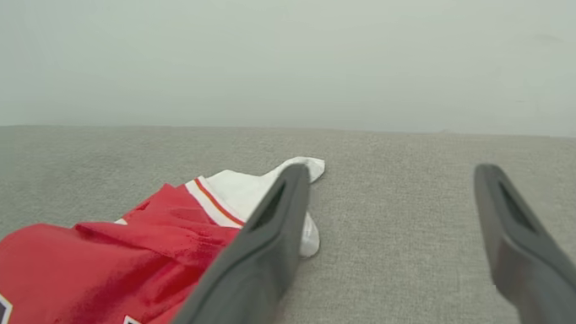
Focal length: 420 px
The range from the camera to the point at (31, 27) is 776 mm.
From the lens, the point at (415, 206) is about 342 mm away.
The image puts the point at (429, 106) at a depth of 623 mm.
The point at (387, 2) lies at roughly 563 mm from the camera.
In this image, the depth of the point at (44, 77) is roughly 826 mm.
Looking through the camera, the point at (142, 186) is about 437 mm away.
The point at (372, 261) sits 297 mm from the camera.
